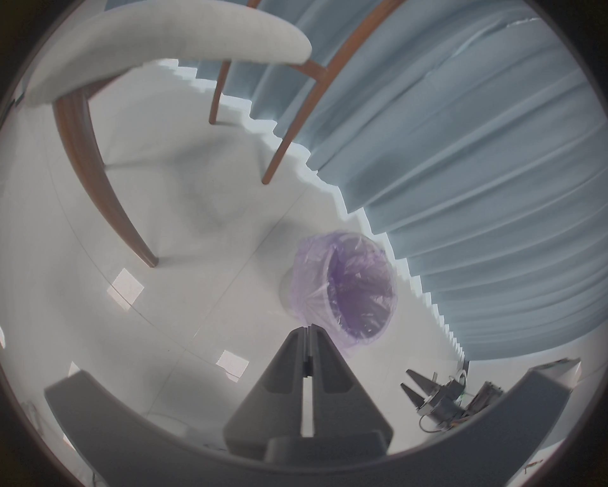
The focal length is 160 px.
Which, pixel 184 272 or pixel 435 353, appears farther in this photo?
pixel 435 353

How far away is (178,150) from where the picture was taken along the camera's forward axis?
0.412 m

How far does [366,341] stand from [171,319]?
17.21 inches

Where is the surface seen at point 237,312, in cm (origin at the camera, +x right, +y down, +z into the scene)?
(-17.2, 18.0, 39.3)

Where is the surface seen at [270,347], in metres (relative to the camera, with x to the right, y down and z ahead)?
(-0.093, 0.288, 0.405)

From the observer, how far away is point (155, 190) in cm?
35.3

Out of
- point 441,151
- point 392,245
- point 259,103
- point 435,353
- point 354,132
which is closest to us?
point 441,151

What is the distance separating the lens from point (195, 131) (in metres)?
0.459

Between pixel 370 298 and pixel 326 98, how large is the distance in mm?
641

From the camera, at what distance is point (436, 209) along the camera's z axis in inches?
20.26

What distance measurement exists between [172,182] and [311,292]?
49.0cm

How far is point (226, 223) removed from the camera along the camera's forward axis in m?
0.445

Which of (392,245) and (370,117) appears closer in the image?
(370,117)

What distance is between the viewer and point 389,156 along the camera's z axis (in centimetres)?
51.2

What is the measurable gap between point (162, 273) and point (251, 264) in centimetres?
23.7

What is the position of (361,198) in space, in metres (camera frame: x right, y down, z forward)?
(0.236, -0.183, 0.635)

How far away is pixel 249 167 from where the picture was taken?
21.19 inches

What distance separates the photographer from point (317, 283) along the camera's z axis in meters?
0.270

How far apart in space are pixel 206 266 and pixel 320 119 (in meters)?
0.635

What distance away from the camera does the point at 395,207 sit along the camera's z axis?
0.648m

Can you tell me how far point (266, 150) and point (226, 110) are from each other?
28.4 cm

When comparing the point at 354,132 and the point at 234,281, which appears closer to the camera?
the point at 234,281

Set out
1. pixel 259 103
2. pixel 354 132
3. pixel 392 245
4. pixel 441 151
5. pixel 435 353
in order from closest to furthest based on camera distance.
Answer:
1. pixel 441 151
2. pixel 354 132
3. pixel 259 103
4. pixel 392 245
5. pixel 435 353
